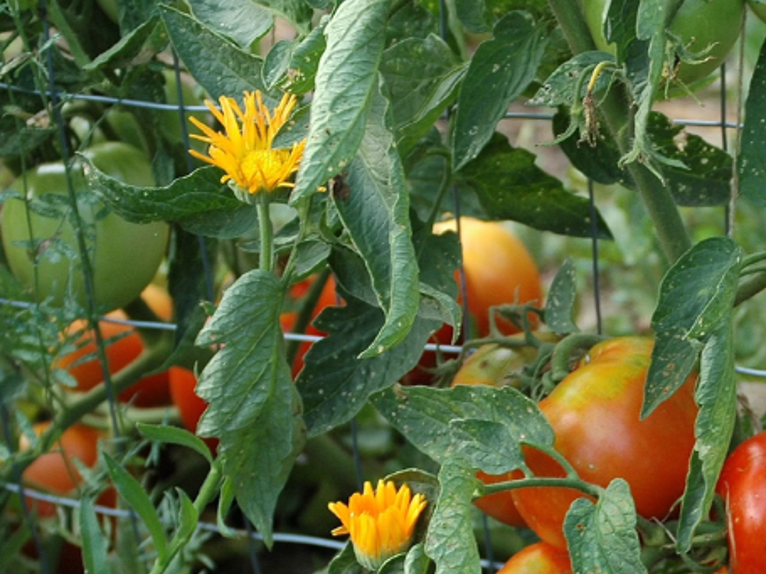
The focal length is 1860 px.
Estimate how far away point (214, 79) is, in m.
0.639
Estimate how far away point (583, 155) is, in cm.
71.1
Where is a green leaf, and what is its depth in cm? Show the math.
Location: (383, 226)
Edge pixels: (372, 95), (396, 344)
Size in the image = sqrt((396 - 372)**2 + (344 - 95)**2) = 250 px
True size ~ 7.7 cm
Distance = focal length * true size / size in the image = 1860 * 7.7 / 250 = 57.3 cm
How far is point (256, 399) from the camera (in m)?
0.605
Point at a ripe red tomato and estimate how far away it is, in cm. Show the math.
Location: (611, 436)
Edge pixels: (539, 536), (652, 340)
Size in the image = sqrt((652 - 539)**2 + (536 - 340)**2) = 226 px
True size ~ 7.9 cm
Distance = focal length * true size / size in the image = 1860 * 7.9 / 226 = 65.0 cm
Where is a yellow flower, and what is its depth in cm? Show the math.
Location: (251, 143)
Edge pixels: (219, 98), (281, 187)
Size in the image = sqrt((281 - 219)**2 + (187 - 98)**2) = 108 px
True size ~ 3.5 cm
Distance = focal length * true size / size in the image = 1860 * 3.5 / 108 = 60.3 cm
